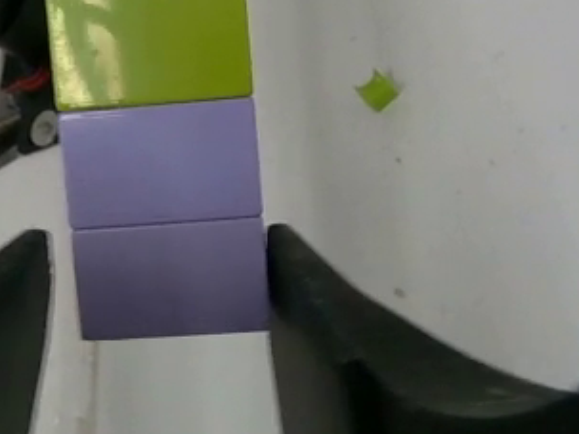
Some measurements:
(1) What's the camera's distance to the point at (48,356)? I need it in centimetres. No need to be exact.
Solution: 51 centimetres, roughly.
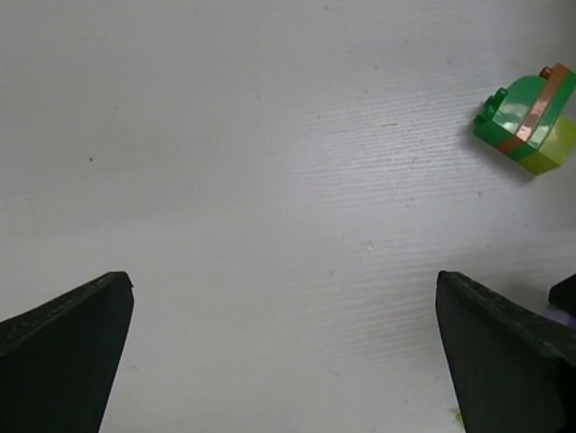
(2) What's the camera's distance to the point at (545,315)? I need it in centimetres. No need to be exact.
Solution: 36 centimetres, roughly.
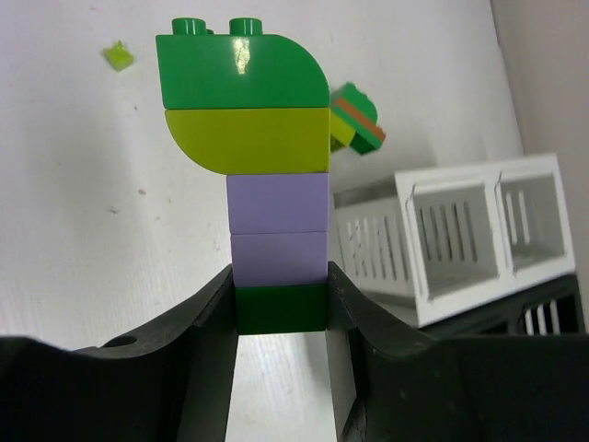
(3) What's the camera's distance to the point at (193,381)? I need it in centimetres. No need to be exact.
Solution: 7 centimetres, roughly.
